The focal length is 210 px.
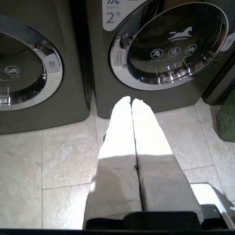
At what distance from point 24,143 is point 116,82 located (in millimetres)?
696

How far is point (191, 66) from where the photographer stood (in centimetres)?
104.4

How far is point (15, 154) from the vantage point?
1255mm

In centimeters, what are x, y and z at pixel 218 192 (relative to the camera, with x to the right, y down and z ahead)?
(45.9, 34.2, 97.7)

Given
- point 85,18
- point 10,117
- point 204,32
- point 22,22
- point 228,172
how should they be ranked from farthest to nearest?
1. point 228,172
2. point 10,117
3. point 204,32
4. point 85,18
5. point 22,22

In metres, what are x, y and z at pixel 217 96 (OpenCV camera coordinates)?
(0.627, -0.131, 1.362)

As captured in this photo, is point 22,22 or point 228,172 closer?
point 22,22

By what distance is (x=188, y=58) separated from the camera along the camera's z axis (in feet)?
3.21

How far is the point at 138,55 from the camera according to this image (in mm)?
891

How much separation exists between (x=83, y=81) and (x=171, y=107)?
0.61 metres

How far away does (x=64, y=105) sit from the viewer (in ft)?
3.71

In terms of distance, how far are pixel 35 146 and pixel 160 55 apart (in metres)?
0.88

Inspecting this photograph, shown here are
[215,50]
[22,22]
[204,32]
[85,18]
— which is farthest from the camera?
[215,50]

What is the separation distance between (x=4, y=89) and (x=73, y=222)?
29.29 inches

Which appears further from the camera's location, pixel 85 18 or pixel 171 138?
pixel 171 138

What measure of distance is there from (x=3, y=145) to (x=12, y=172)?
181 millimetres

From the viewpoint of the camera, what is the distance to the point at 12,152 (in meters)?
1.26

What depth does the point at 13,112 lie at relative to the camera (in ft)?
3.56

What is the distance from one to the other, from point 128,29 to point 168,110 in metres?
0.77

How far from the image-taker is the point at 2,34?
26.96 inches

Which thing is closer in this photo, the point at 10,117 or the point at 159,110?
the point at 10,117

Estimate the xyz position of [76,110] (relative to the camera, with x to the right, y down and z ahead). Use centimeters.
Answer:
(-23.2, -4.1, 121.4)

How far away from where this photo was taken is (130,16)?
702mm
